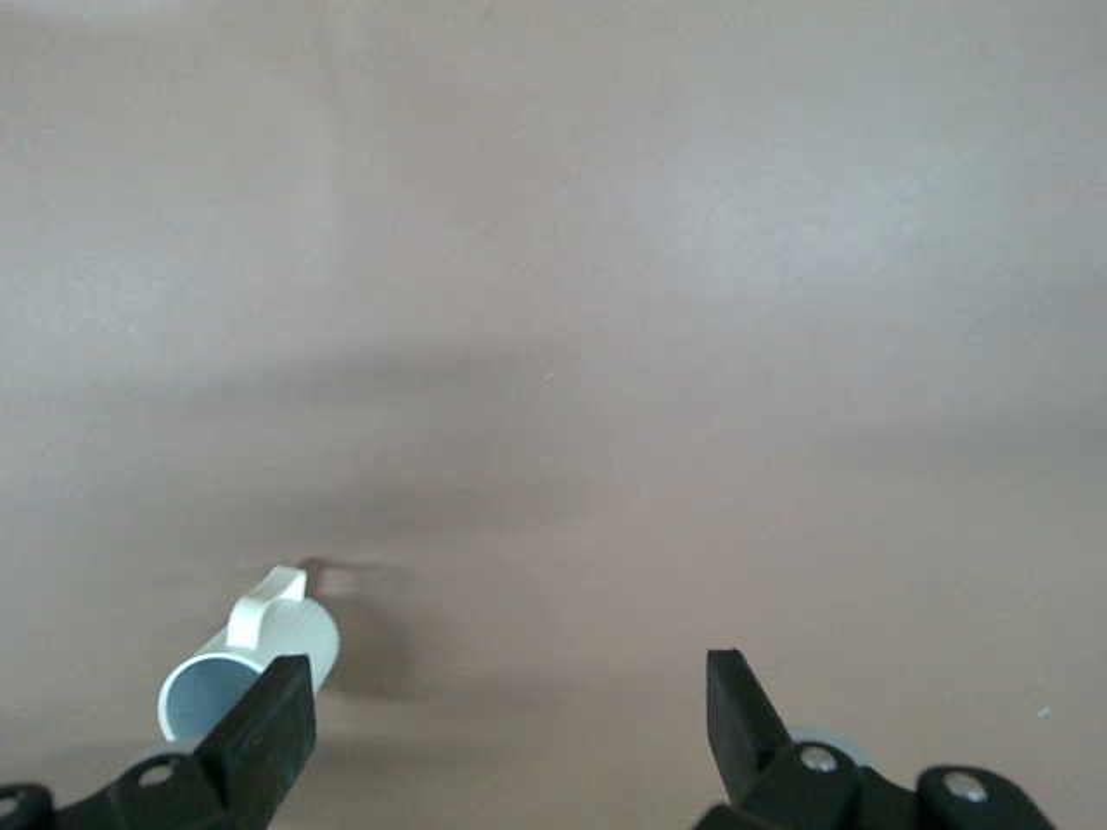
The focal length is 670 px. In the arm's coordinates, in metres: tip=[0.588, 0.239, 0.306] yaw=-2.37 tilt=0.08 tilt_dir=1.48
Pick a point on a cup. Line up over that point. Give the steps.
Cup: at (251, 657)
Where the gripper would land: (566, 429)
Offset right in the picture ≈ -0.186 m
Offset up in the picture ≈ -0.121 m
Picture right, in the arm's axes = (cos(yaw), sin(yaw)) = (cos(-2.37), sin(-2.37)) = (-0.717, -0.697)
Picture up, in the arm's axes = (-sin(yaw), cos(yaw)) = (0.697, -0.717)
Move = offset right * picture right + offset up * picture up = -0.186 * (-0.717, -0.697) + (-0.121) * (0.697, -0.717) = (0.049, 0.216) m
Target = tip + move = (0.588, 0.239) + (0.049, 0.216) = (0.637, 0.455) m
Distance to move = sqrt(0.049^2 + 0.216^2) = 0.221 m
Lined up before the move (within 0.02 m)? 0.221 >= 0.02, so no
